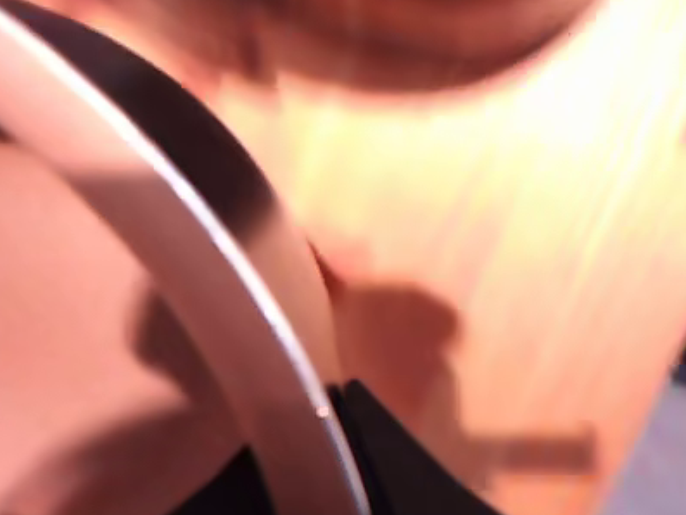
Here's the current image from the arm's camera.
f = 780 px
[INFO] direct distance the surface at (557, 230)–the surface at (602, 211): 2 cm
[INFO] the surface at (438, 505) camera range: 9 cm
[INFO] estimated depth of the surface at (591, 279): 34 cm
[INFO] nearer of the surface at (241, 489) and the surface at (602, 211): the surface at (241, 489)
[INFO] camera-to-surface at (659, 104) distance: 33 cm
[INFO] camera depth of the surface at (557, 230): 34 cm
[INFO] depth reading for the surface at (356, 121): 34 cm
